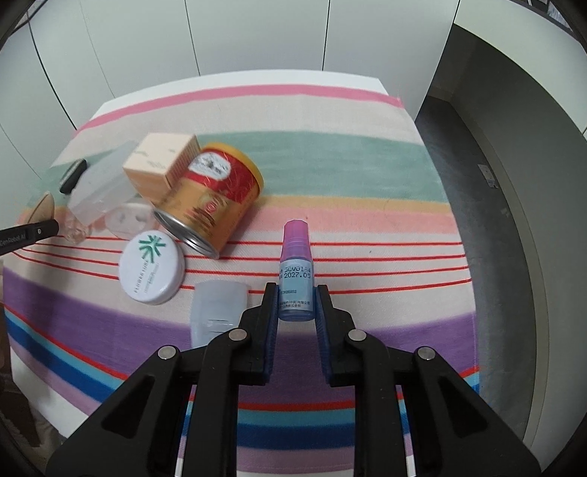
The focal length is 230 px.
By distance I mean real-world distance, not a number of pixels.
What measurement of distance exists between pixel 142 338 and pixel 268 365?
128mm

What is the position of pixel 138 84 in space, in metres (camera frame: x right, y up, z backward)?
(-0.653, 0.642, -0.640)

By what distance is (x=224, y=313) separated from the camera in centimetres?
13.4

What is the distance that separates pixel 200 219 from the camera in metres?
0.125

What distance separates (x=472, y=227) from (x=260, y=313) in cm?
94.4

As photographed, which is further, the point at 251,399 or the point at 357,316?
the point at 357,316

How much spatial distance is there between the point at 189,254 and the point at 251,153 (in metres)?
0.111

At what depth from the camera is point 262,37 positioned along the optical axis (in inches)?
21.45

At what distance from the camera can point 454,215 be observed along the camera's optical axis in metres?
0.724

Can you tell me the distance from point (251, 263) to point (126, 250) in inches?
4.00

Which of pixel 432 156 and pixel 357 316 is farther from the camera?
pixel 432 156

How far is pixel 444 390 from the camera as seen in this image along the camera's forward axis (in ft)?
0.157

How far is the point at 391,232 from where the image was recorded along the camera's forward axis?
17.6cm

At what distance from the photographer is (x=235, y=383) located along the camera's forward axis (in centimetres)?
6.1

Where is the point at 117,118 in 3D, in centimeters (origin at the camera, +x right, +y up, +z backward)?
(-28.5, 19.0, -25.3)

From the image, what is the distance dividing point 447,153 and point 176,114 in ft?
3.668

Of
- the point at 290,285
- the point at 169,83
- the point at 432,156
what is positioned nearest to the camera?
the point at 290,285

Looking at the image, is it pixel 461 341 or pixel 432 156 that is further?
pixel 432 156

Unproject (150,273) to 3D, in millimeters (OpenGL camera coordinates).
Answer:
(-101, -26, -140)

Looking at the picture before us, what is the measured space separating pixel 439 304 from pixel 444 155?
1027 mm

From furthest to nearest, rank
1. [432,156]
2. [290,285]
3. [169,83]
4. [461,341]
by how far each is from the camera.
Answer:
[432,156] > [169,83] > [461,341] > [290,285]

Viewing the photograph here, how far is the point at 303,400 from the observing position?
0.123 metres

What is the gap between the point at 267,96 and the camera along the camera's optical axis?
256 millimetres
